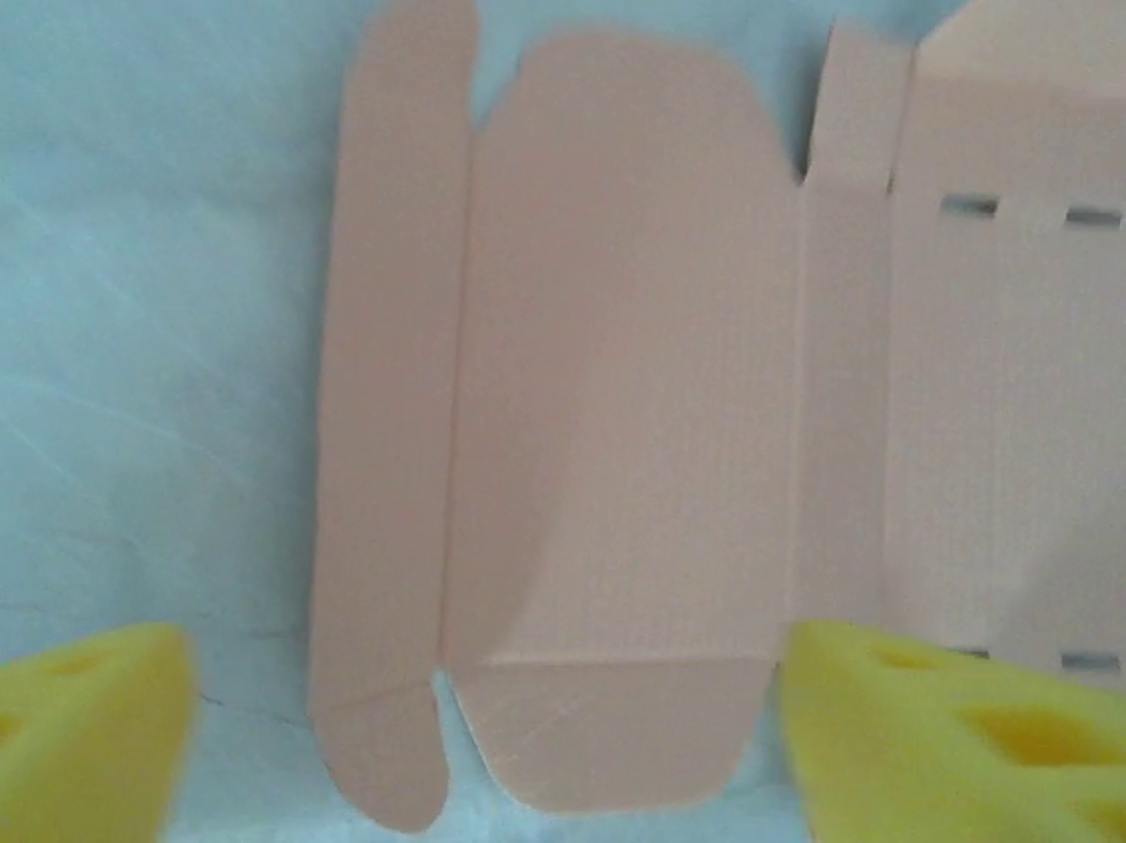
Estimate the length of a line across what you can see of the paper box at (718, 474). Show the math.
Physical size ≈ 21.4 cm
Edge pixels: (718, 56), (718, 788)
Apparent size = 788 - 56 = 732 px
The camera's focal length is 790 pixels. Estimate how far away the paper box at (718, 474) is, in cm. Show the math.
Distance from the camera = focal length × physical size / apparent size = 790 × 21.4 / 732 = 23.1 cm
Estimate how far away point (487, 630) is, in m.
0.20
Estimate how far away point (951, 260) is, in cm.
25.5
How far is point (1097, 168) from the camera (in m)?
0.28
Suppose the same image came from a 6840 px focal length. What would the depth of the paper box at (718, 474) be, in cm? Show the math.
Distance from the camera = focal length × physical size / apparent size = 6840 × 21.4 / 732 = 200.0 cm
